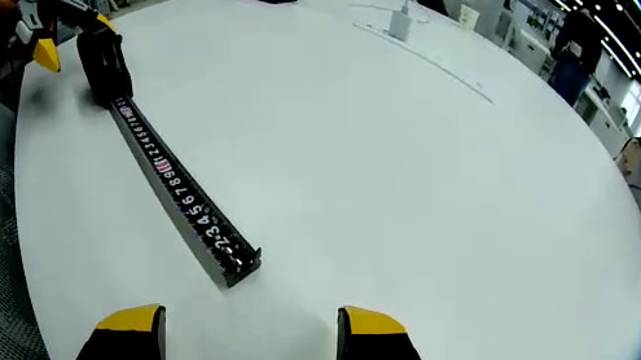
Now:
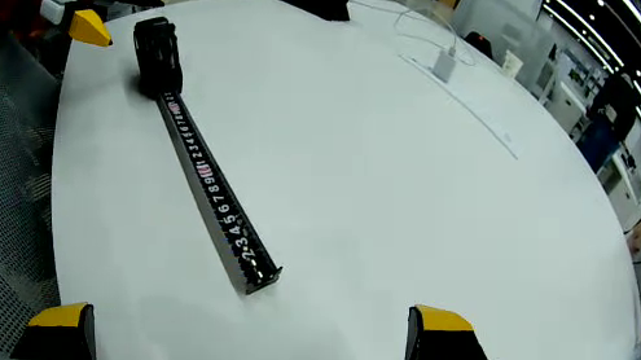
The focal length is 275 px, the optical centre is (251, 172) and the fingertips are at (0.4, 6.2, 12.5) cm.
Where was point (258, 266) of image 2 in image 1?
[235, 253]
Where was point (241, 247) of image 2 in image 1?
[213, 237]
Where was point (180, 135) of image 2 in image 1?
[134, 136]
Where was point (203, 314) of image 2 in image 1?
[184, 315]
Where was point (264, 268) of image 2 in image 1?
[242, 253]
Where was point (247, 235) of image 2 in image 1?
[218, 222]
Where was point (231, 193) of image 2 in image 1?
[193, 183]
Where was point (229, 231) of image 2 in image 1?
[197, 222]
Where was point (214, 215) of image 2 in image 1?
[178, 208]
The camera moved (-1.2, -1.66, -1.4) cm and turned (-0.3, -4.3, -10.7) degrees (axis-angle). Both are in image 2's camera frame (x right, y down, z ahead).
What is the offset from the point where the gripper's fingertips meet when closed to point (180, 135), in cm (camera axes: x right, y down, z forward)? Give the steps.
Same point in image 1: (134, 136)
Lens distortion: too large to triangulate
Depth by eye ≈ 24.9 cm
Right of the camera ≈ -6.6 cm
Down from the camera ≈ -3.5 cm
From the fingertips = (right, down, depth) − fingertips = (-6.6, -3.5, 24.9) − (0.4, 6.2, 12.5) = (-7.0, -9.7, 12.4) cm
Between the fingers? no
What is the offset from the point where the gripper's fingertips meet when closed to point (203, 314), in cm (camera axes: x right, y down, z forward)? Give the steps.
Same point in image 1: (184, 315)
Lens distortion: too large to triangulate
Depth by eye ≈ 16.0 cm
Right of the camera ≈ -3.1 cm
Down from the camera ≈ 9.2 cm
From the fingertips = (right, down, depth) − fingertips = (-3.1, 9.2, 16.0) − (0.4, 6.2, 12.5) = (-3.5, 3.0, 3.5) cm
Between the fingers? no
